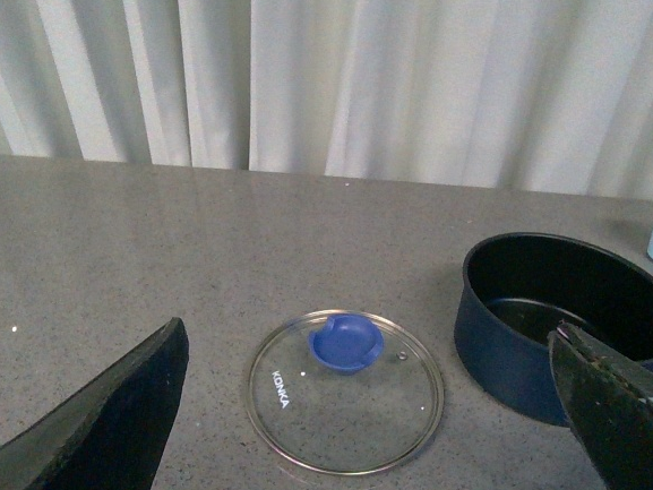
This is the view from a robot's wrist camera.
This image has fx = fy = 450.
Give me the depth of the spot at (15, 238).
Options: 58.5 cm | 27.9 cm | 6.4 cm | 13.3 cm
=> 58.5 cm
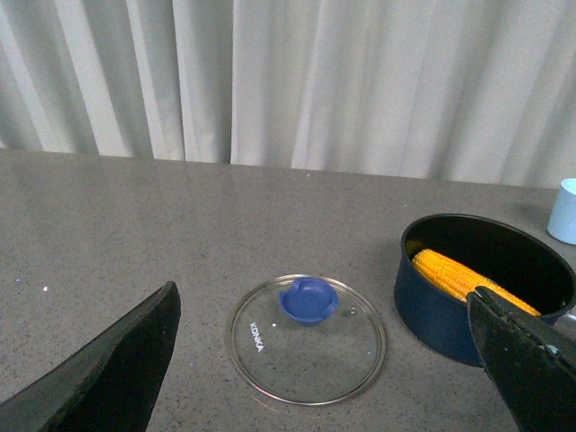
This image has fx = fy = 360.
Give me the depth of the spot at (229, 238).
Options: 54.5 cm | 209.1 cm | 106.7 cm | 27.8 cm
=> 54.5 cm
